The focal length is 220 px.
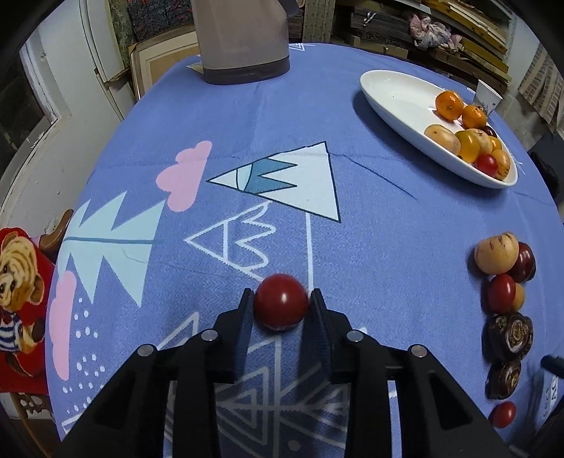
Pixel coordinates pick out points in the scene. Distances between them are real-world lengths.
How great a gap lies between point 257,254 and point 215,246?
3.1 cm

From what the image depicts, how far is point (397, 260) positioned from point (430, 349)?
0.071 meters

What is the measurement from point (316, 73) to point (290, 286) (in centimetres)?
36.3

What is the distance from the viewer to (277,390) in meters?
0.105

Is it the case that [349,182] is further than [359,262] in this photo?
Yes

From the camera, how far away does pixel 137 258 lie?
141mm

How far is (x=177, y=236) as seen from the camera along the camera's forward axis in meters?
0.151

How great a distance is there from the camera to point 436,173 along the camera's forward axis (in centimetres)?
17.9

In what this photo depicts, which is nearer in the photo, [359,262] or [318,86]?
[359,262]

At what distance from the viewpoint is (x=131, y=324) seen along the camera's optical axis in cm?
11.8

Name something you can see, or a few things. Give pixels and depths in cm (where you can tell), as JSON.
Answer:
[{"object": "plate", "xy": [398, 92], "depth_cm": 25.0}, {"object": "small red tomato", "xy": [281, 304], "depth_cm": 10.5}, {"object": "teddy-bear cushion", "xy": [18, 289]}]

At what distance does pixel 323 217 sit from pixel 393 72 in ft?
1.030

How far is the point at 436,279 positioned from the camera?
132mm

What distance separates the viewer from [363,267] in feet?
0.456

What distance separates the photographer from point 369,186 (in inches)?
6.68

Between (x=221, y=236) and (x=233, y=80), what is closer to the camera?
(x=221, y=236)

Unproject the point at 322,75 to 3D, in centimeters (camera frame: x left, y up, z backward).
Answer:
(-6.5, 27.7, -28.4)

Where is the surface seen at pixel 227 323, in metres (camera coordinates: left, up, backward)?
(0.025, -0.037, -0.089)
